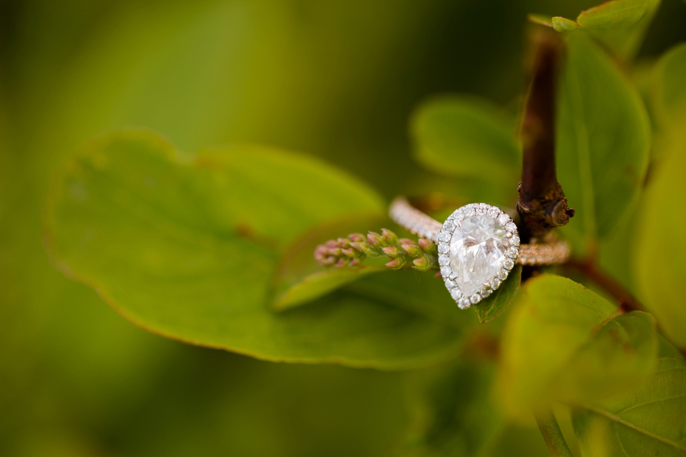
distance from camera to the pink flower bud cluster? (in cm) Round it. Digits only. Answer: 6
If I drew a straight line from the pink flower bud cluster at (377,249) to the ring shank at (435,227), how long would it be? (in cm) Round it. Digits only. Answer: 1
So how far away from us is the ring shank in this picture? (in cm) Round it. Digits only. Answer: 7
